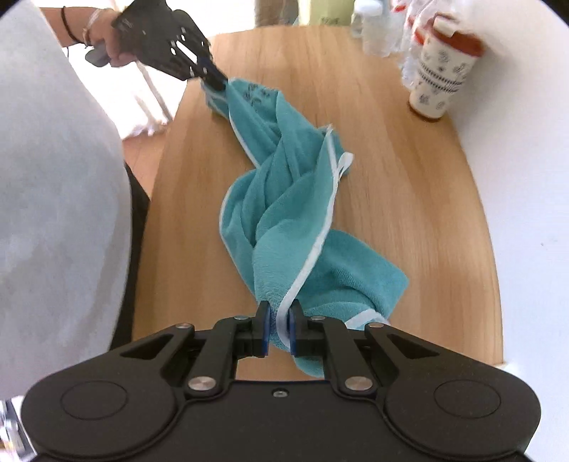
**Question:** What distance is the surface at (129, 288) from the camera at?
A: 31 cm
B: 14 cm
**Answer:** A

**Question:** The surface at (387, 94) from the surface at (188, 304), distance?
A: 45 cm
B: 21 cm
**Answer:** A

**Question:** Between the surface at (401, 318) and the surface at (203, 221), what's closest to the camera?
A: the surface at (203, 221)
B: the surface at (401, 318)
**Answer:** B

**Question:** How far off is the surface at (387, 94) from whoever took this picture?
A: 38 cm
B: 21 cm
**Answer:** A

